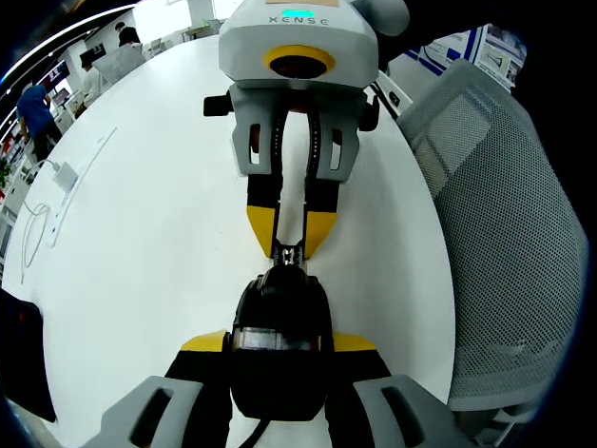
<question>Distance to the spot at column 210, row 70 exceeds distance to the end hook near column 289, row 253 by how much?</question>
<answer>244 mm</answer>
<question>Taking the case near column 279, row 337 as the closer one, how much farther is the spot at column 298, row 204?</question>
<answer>125 mm</answer>
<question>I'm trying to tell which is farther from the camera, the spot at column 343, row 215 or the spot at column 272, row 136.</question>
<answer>the spot at column 343, row 215</answer>
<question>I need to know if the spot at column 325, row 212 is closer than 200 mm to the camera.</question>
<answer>yes</answer>
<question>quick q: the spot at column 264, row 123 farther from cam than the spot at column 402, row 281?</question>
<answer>no</answer>
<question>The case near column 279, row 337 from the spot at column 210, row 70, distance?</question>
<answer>626 mm</answer>
